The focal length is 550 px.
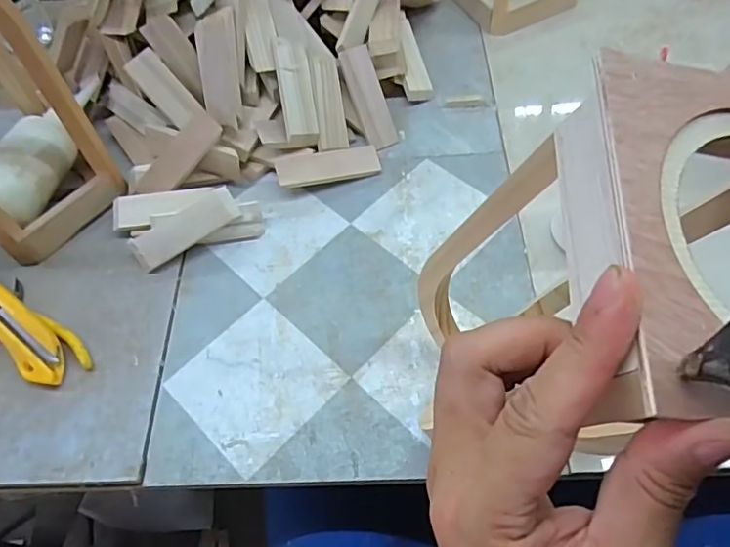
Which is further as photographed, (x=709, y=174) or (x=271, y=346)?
(x=271, y=346)

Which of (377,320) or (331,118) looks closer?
(377,320)

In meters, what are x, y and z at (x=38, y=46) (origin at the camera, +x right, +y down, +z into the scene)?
(-0.240, -0.167, 0.407)

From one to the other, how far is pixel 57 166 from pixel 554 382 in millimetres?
505

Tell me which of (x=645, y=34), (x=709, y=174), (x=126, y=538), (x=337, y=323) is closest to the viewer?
(x=709, y=174)

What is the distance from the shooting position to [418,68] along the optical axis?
58.4 cm

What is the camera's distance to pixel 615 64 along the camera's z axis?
191mm

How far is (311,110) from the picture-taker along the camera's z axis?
52.7cm

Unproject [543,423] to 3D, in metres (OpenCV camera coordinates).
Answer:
(0.053, 0.044, 0.163)

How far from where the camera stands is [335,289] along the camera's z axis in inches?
18.57

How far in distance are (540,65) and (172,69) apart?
0.384m

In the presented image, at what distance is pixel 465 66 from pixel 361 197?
0.214m

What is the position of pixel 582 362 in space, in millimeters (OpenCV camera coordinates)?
(63, 26, 161)

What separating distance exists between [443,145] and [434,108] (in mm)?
50

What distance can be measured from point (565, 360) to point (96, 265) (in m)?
0.456

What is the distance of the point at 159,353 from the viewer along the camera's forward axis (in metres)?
0.450

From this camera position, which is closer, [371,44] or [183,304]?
[183,304]

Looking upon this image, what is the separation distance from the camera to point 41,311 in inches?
18.57

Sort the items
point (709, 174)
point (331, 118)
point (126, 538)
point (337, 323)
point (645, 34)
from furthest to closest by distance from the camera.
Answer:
point (126, 538) > point (645, 34) > point (331, 118) > point (337, 323) > point (709, 174)

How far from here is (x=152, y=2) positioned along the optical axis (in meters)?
0.505

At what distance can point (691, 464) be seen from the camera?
15.5 cm

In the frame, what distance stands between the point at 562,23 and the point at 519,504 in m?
0.627

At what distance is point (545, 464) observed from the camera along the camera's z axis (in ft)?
0.537
